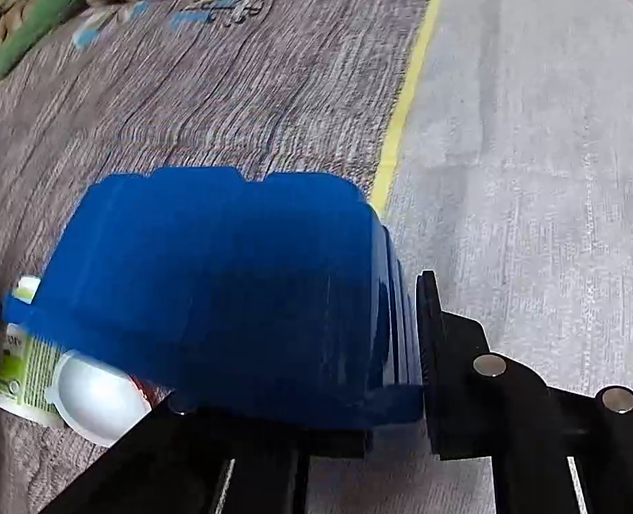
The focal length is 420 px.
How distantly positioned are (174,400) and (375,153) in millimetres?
212

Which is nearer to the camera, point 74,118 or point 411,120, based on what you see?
point 411,120

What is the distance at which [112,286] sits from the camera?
0.087 meters

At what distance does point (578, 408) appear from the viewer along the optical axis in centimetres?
6.9

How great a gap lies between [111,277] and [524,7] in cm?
37.2

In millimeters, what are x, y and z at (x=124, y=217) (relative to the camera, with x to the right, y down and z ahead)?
(-49, -8, 99)

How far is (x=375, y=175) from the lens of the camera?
0.250 metres

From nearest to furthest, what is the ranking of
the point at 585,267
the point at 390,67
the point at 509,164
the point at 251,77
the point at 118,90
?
the point at 585,267 → the point at 509,164 → the point at 390,67 → the point at 251,77 → the point at 118,90

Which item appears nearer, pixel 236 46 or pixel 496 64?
pixel 496 64

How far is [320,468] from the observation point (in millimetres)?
184

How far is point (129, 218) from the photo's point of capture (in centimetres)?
9.8

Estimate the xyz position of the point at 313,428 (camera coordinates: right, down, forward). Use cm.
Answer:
(-0.2, 3.2, 7.4)

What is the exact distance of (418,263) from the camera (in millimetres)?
217

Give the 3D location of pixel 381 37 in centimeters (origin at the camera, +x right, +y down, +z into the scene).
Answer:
(5.0, -18.1, 31.0)

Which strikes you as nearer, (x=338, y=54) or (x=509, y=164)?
(x=509, y=164)

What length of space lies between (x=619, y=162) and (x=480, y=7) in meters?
0.197

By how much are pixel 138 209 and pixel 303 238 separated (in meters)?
0.044

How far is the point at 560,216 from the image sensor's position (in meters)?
0.203

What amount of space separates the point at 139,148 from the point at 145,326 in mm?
291

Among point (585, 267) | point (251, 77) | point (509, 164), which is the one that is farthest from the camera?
point (251, 77)

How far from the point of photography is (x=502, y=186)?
8.72 inches

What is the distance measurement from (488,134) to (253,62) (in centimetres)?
22.0

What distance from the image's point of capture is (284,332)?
0.079 metres
